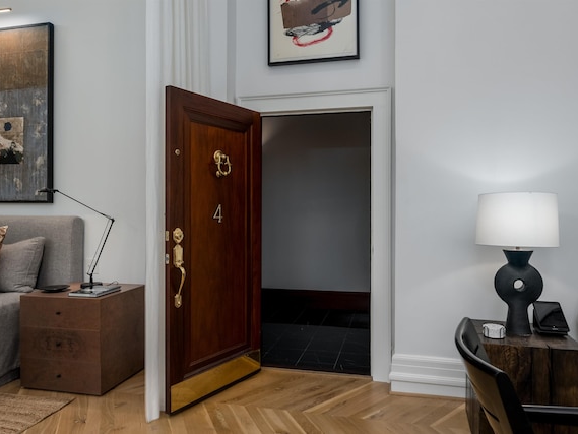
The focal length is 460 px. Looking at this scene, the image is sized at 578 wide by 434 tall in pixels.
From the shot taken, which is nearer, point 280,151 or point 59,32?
point 59,32

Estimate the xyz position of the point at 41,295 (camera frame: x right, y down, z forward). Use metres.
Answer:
(-1.63, 0.51, 3.00)

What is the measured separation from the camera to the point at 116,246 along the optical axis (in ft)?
11.7

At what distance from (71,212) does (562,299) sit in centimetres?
356

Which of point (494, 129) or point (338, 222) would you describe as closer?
point (494, 129)

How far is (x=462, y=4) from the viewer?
2905mm

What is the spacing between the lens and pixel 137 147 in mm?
3540

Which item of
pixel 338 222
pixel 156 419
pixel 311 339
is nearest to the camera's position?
pixel 156 419

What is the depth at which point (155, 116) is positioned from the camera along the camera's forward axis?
8.54ft

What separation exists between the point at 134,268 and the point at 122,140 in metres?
1.00

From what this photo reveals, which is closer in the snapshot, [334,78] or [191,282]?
[191,282]

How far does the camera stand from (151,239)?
260cm

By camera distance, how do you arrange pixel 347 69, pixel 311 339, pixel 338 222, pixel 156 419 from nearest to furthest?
pixel 156 419 → pixel 347 69 → pixel 311 339 → pixel 338 222

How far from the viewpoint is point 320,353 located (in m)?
3.77

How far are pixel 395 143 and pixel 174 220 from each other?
1.54 m

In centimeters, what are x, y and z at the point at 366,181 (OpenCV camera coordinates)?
(92, -42, 544)

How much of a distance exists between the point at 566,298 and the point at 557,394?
77cm

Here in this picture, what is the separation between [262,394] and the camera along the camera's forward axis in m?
2.94

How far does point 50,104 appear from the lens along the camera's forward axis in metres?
3.67

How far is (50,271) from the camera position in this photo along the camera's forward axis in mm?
3481

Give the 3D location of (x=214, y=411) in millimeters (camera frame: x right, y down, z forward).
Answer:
(-438, 1145, 2692)

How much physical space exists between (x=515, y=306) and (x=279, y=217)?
355 cm

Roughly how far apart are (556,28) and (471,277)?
5.27ft
